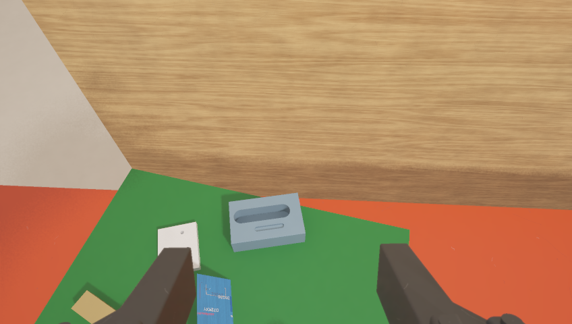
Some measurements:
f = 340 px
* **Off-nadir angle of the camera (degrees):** 36
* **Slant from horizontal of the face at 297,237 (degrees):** 90
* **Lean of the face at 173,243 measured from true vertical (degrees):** 90
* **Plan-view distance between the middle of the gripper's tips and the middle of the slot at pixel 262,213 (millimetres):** 180
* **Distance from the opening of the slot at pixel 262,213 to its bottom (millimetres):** 21
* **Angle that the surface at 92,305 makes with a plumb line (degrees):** 90
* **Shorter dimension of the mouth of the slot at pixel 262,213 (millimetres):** 21
